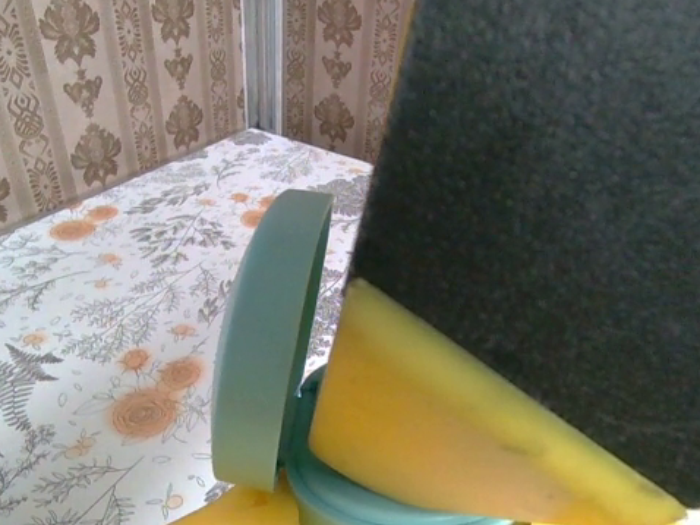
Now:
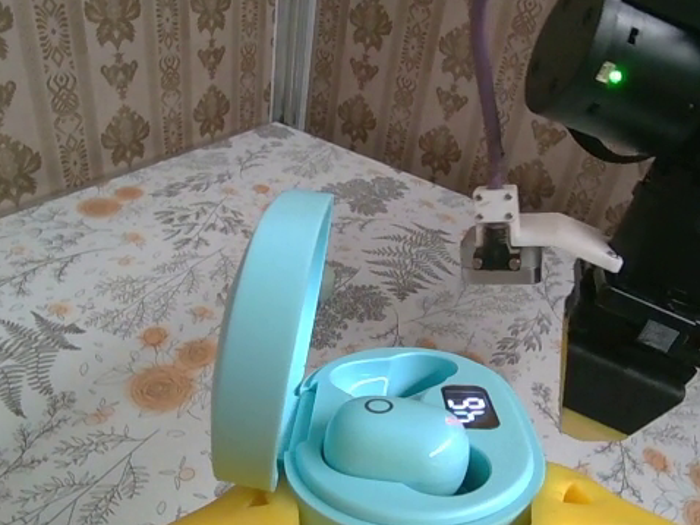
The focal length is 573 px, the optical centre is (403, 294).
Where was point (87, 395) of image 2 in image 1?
[66, 427]
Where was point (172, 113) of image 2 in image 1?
[143, 127]
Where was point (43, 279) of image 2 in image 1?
[16, 309]
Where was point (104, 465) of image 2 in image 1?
[87, 500]
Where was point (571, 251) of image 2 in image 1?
moved
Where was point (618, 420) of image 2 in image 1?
moved
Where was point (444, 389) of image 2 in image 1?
moved
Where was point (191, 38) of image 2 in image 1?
[155, 49]
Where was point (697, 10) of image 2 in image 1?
moved
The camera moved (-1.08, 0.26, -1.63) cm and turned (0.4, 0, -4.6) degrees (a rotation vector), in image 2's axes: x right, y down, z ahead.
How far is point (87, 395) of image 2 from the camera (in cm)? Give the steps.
Same point in image 1: (66, 427)
Lens distortion: small
With the camera's turn undone = (66, 427) rotated by (-0.4, 0, 4.6) degrees = (56, 404)
Disparity in x = 56 − 87 = -31 px
Pixels from centre = 56 − 403 = -347 px
Depth = (focal length × move right − pixels from centre × move ahead) ÷ disparity = (573 × (-1.08) − (-347) × (-1.63)) ÷ (-31) = (-618.84 − 565.61) ÷ (-31) = -1184.45 ÷ (-31) = 38.2 cm
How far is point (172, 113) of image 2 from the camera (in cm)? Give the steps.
Same point in image 1: (143, 127)
Lens distortion: small
With the camera's turn undone = (143, 127) rotated by (-0.4, 0, 4.6) degrees = (158, 111)
Disparity in x = 158 − 172 = -14 px
Pixels from centre = 158 − 403 = -245 px
Depth = (focal length × move right − pixels from centre × move ahead) ÷ disparity = (573 × (-1.08) − (-245) × (-1.63)) ÷ (-14) = (-618.84 − 399.35) ÷ (-14) = -1018.19 ÷ (-14) = 72.7 cm
